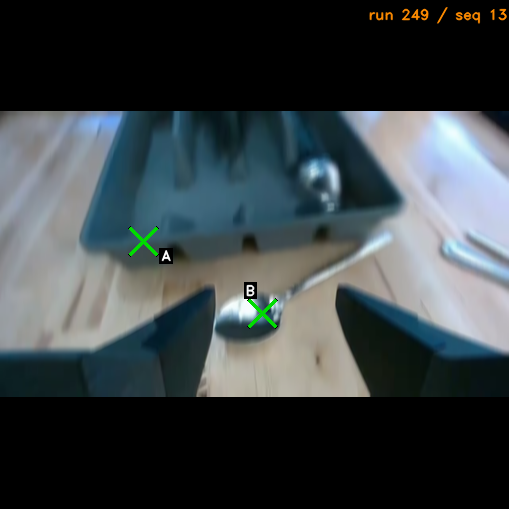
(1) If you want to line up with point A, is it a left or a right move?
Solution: left
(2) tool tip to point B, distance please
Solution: 7 centimeters
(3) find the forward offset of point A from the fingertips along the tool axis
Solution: 8 centimeters
